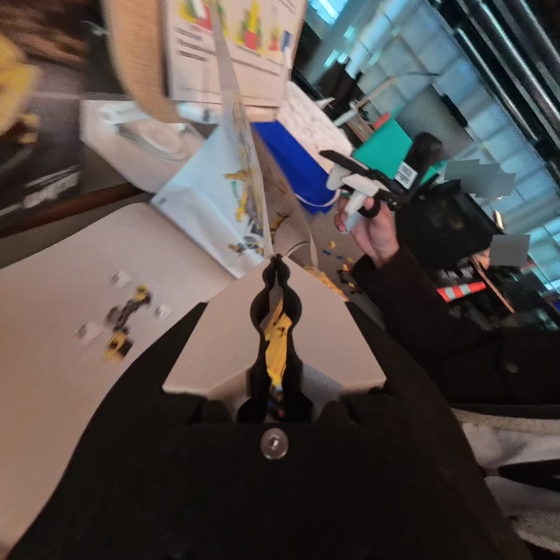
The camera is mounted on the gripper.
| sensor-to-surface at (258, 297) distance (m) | 0.10 |
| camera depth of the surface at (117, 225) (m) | 0.25 |
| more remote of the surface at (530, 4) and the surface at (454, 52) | surface at (454, 52) |
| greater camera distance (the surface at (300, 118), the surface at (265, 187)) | surface at (300, 118) |
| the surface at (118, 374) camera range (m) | 0.20 |
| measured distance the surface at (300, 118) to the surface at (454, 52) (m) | 6.95 |
